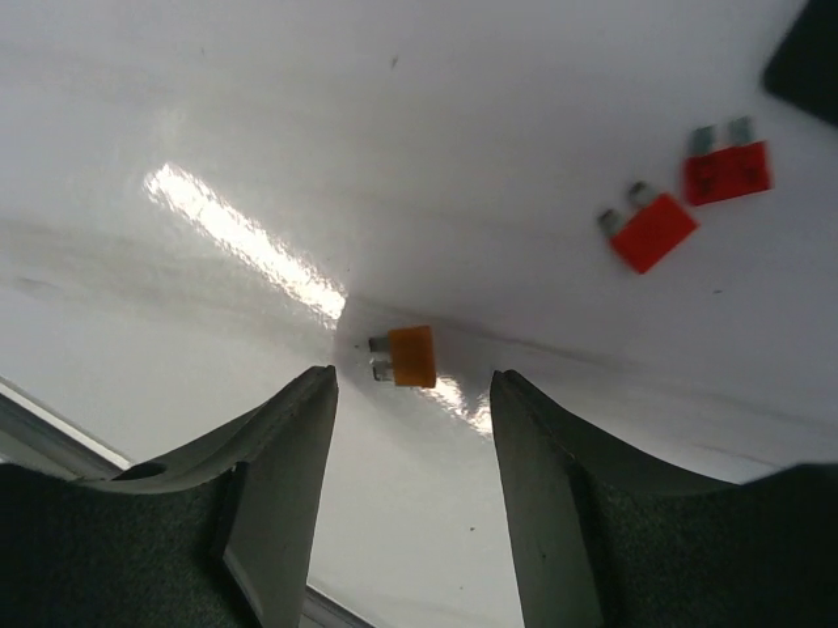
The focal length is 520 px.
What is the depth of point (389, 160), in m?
0.135
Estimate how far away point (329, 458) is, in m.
0.171
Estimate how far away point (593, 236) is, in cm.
13.7
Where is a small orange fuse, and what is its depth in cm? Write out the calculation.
Position in the image: (402, 360)
Endpoints: (372, 362), (433, 356)
Apparent span = √((433 - 372)² + (362 - 356)²) = 61 px
True span ≈ 1.9 cm
Depth = focal length · true span / apparent span = 520 · 1.9 / 61 = 16.2 cm
